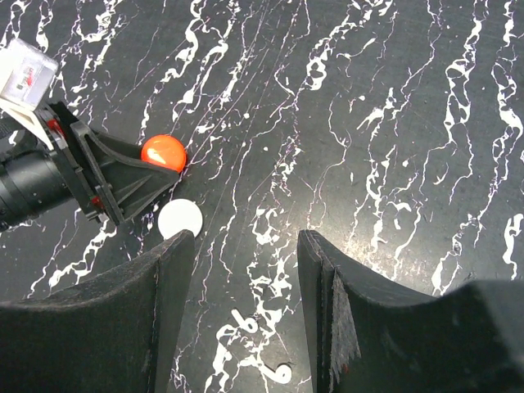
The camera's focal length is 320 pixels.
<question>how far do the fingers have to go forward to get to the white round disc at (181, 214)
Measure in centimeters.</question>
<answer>That'd be 13.4 centimeters.</answer>
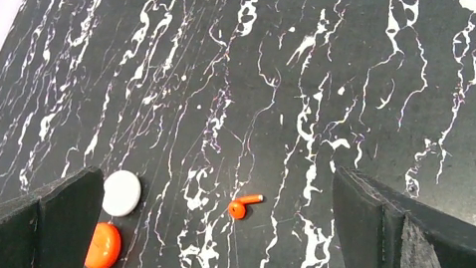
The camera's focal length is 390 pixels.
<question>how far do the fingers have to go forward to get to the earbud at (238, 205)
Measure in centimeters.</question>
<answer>That'd be 8.7 centimeters.</answer>
